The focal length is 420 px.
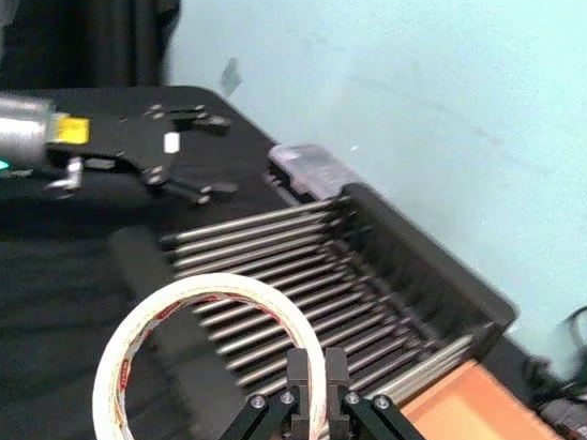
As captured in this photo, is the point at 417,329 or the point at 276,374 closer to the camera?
the point at 276,374

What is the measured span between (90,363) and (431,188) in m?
0.393

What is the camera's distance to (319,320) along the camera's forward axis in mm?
408

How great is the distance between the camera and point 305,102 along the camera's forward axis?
658 mm

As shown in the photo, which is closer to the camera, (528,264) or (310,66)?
(528,264)

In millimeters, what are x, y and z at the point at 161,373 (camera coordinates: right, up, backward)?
(-106, -123, -336)

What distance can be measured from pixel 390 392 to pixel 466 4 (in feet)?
1.241

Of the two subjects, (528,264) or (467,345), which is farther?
(528,264)

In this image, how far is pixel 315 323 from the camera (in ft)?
1.317

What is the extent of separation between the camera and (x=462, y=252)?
47.7 centimetres

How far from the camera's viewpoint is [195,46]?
0.931m

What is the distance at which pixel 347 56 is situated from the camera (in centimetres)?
57.0

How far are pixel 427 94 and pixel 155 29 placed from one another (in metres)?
0.734

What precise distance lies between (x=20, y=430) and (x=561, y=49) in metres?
0.512

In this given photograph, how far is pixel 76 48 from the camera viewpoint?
1.029m

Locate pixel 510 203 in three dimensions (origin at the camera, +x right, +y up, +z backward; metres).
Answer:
(0.219, 0.016, -0.421)

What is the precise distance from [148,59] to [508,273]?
35.43 inches

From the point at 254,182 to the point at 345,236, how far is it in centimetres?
18.2

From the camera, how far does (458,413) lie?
1.166 feet

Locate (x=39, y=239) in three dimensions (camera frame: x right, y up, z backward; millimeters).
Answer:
(-260, -20, -433)

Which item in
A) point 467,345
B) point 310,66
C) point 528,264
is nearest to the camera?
point 467,345

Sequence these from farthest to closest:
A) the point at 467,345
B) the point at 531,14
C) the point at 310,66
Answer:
the point at 310,66, the point at 531,14, the point at 467,345

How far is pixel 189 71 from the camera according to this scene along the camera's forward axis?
3.213 feet
